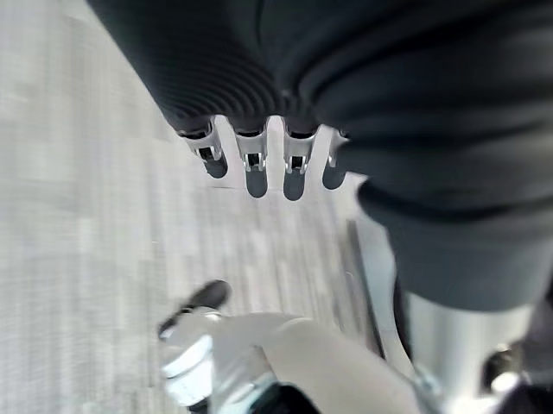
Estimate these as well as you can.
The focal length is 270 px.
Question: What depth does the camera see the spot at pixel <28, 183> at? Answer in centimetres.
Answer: Around 47.4 centimetres

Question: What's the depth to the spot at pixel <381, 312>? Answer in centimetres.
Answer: Around 85.2 centimetres

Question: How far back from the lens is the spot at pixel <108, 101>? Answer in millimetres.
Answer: Around 566 millimetres

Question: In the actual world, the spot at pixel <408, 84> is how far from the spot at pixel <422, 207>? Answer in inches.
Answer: Around 1.2 inches

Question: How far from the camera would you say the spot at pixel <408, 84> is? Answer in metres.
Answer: Around 0.050 metres

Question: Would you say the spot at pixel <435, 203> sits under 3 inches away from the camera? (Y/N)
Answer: Y

